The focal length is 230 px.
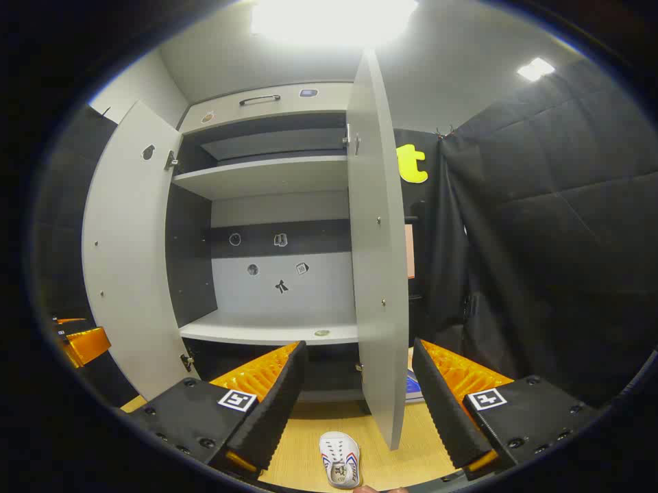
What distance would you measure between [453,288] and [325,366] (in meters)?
0.756

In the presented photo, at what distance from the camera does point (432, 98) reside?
1106 mm

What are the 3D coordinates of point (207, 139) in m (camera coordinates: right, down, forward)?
(-0.404, -0.384, 0.537)

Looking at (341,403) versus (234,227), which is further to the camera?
(234,227)

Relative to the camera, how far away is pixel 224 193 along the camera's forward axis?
65.1 centimetres

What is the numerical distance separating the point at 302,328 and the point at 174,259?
406 mm

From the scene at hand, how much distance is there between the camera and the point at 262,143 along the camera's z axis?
24.90 inches

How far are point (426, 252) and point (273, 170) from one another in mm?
831

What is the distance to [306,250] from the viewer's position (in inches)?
28.44

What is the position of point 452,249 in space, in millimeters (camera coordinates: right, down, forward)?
(627, 15, 988)

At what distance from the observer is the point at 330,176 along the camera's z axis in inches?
23.50

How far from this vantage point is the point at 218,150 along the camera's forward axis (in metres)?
0.627

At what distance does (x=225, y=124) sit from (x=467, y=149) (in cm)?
111.6

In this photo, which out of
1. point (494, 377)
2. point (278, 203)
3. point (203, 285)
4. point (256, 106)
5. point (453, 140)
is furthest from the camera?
point (453, 140)

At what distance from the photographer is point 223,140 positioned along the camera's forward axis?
1.871 ft

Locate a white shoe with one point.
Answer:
[340, 459]

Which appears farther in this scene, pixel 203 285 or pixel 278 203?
pixel 278 203

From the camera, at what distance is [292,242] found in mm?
720
